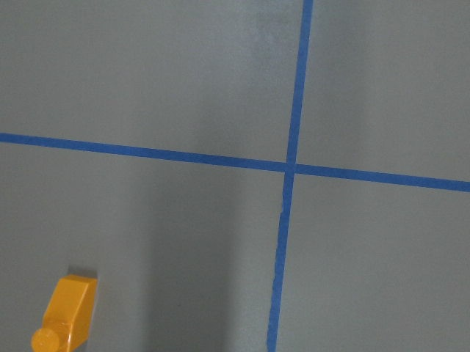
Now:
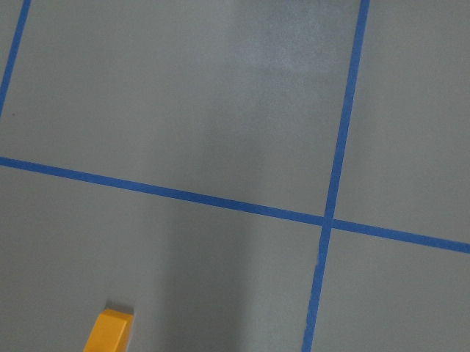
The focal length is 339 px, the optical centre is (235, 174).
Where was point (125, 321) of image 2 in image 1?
[87, 284]
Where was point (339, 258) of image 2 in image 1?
[304, 204]
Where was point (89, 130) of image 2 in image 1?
[36, 92]
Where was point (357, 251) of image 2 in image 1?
[322, 195]
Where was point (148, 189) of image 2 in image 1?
[103, 149]
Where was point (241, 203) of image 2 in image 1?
[200, 155]
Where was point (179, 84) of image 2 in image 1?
[127, 36]
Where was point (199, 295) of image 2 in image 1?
[163, 253]
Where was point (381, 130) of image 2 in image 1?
[340, 68]
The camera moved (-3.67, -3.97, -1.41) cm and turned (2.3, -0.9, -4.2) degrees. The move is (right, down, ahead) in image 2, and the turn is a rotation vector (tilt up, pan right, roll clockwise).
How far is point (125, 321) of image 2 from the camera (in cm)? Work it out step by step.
Match in image 1: (87, 284)
Lens distortion: small
Corrected for the turn = (87, 284) rotated by (-2.3, 0.9, 4.2) degrees = (83, 287)
Shift in x = 83 - 125 = -42 px
Pixels from centre = 83 - 235 = -152 px
Depth = (focal length · move right - pixels from centre · move ahead) / shift = (339 · (-3.67) - (-152) · (-1.41)) / (-42) = (-1244.13 - 214.32) / (-42) = -1458.45 / (-42) = 34.7 cm
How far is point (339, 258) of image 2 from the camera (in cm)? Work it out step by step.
Match in image 1: (304, 204)
Lens distortion: small
Corrected for the turn = (304, 204) rotated by (-2.3, 0.9, 4.2) degrees = (307, 223)
Shift in y = 223 - 258 = -35 px
Pixels from centre = 223 - 174 = 49 px
Depth = (focal length · move down - pixels from centre · move ahead) / shift = (339 · (-3.97) - 49 · (-1.41)) / (-35) = (-1345.83 - (-69.09)) / (-35) = -1276.74 / (-35) = 36.5 cm
